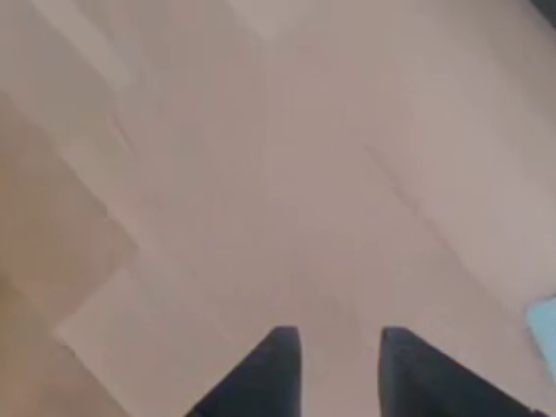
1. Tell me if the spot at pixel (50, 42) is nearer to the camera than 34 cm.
yes
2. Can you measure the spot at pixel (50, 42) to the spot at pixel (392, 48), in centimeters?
14.1 cm
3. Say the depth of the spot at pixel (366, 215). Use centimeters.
26.6 cm
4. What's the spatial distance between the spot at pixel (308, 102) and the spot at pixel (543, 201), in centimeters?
10.7 cm
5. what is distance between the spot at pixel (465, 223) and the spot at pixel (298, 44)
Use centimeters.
10.2 cm
